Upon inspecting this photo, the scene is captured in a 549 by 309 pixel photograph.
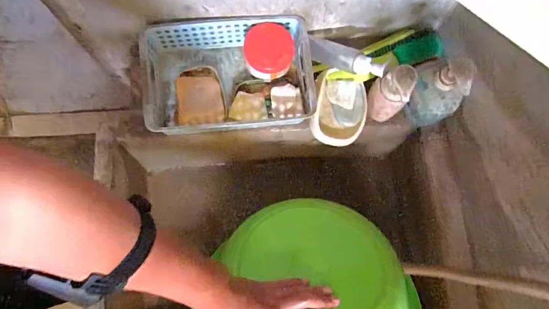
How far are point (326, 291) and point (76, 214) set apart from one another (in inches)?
13.44

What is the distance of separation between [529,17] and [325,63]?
0.419m

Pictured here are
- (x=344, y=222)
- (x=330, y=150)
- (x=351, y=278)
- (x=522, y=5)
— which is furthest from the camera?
(x=330, y=150)

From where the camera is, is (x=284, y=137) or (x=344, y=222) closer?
(x=344, y=222)

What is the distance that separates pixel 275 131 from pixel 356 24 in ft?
0.761

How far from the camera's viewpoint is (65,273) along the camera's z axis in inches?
12.34

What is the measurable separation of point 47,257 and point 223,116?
36.8cm

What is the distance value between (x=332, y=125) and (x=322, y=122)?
18 mm

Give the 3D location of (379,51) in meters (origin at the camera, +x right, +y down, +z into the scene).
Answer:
(0.186, -0.182, 0.656)

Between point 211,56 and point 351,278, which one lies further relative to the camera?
point 211,56

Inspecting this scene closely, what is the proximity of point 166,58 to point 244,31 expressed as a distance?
14.4cm

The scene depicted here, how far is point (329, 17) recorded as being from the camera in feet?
2.044

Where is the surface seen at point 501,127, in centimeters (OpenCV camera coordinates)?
(36.3, -4.4, 58.8)

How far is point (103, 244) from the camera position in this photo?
0.311 metres

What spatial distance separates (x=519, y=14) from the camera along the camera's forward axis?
0.238 m

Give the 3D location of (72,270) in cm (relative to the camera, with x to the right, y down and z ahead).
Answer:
(-16.5, 9.5, 31.2)

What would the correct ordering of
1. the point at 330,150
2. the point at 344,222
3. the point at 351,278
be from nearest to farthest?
the point at 351,278 < the point at 344,222 < the point at 330,150

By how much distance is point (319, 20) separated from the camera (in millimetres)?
626

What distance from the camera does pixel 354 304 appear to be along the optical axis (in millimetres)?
509

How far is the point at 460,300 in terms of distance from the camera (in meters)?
0.566

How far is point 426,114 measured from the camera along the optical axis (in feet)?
1.903

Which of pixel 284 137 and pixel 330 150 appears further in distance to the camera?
pixel 330 150

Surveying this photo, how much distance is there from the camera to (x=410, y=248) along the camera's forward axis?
0.652 metres
